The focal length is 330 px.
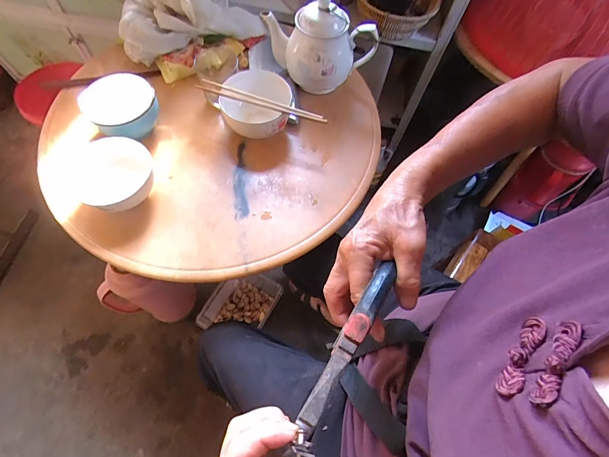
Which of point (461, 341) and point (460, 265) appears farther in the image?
point (460, 265)

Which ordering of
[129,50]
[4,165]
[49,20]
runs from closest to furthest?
[129,50]
[49,20]
[4,165]

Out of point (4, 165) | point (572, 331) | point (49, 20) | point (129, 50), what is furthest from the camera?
point (4, 165)

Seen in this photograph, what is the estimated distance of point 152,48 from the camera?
0.619 meters

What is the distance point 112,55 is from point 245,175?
36.6 centimetres

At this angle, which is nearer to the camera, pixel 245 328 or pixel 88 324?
pixel 245 328

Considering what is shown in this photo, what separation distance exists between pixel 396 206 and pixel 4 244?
1200 millimetres

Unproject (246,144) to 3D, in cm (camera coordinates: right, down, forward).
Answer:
(-10.4, -15.0, 58.6)

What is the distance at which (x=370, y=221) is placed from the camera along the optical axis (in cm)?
27.6

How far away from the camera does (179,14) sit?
24.06 inches

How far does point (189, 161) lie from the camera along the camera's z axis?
22.79 inches

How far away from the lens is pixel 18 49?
98.7 cm

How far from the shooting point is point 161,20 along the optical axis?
1.964ft

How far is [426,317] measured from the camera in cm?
36.6

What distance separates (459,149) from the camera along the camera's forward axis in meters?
0.292

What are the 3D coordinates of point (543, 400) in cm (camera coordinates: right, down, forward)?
(12.7, 9.1, 17.4)

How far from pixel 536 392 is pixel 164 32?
2.425ft

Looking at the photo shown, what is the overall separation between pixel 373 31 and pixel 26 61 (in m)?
1.093

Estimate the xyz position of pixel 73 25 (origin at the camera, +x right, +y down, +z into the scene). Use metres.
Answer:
(-0.622, -0.548, 0.884)

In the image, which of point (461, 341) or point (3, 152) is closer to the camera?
point (461, 341)

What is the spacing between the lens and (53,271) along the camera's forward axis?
93.5 centimetres

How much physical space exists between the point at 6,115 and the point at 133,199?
104.7 cm

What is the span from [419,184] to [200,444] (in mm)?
895
